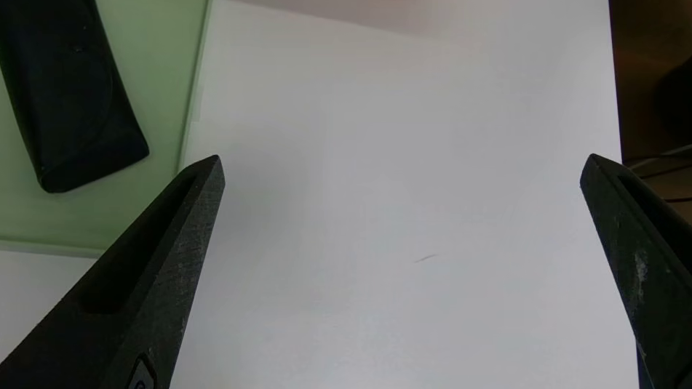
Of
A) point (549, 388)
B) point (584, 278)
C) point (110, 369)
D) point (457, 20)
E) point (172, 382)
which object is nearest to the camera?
point (110, 369)

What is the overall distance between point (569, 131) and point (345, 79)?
22.5 cm

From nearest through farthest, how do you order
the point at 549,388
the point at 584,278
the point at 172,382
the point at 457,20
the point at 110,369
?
1. the point at 110,369
2. the point at 172,382
3. the point at 549,388
4. the point at 584,278
5. the point at 457,20

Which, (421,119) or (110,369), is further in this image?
(421,119)

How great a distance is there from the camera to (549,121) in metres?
0.45

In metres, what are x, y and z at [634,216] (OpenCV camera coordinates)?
(0.058, 0.004, 0.093)

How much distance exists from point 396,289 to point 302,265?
0.08 meters

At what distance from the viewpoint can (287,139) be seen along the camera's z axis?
39.0 cm

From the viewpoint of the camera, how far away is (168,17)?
0.39 metres

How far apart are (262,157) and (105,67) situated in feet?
0.42

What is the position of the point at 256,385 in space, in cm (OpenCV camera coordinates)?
(-6.4, 13.7, 34.1)

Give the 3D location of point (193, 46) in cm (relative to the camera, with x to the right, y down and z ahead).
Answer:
(-12.5, -12.2, 39.1)

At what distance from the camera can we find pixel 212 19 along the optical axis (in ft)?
1.32

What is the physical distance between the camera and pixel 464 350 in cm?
37.8

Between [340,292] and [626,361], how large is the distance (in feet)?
0.86

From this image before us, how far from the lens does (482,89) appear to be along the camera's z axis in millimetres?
442

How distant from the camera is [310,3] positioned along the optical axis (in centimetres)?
42.6

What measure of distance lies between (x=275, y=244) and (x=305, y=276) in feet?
0.11

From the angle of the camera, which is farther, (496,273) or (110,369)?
(496,273)

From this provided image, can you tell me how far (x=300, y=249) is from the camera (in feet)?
1.22

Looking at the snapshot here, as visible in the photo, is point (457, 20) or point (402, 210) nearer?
point (402, 210)

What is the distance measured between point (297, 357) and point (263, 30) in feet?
0.89

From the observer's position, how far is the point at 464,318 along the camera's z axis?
0.39 meters
